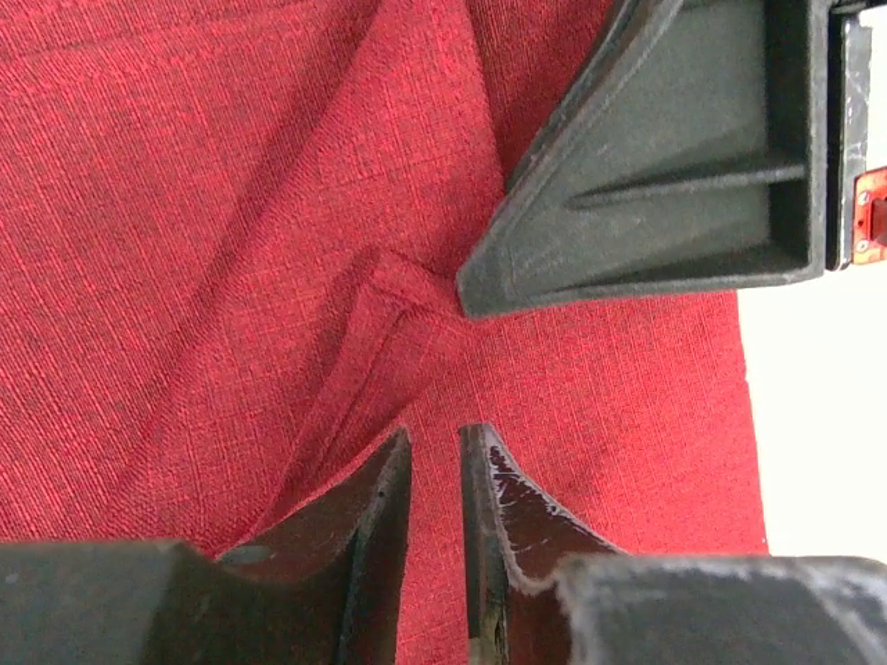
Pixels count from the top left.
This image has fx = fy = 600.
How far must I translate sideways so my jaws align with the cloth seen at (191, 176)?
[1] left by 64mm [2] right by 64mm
[1]

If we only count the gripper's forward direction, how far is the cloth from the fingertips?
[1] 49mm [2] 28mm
[1]

